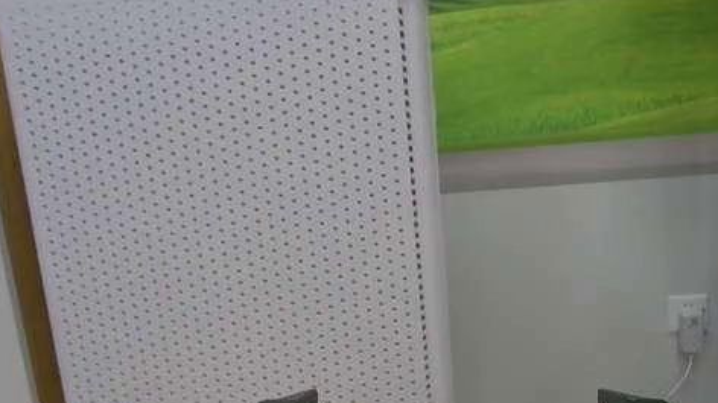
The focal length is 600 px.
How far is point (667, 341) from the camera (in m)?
1.319
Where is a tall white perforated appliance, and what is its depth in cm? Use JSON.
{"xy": [221, 95], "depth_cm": 75.4}
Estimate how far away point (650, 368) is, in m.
1.335
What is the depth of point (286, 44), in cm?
73.8
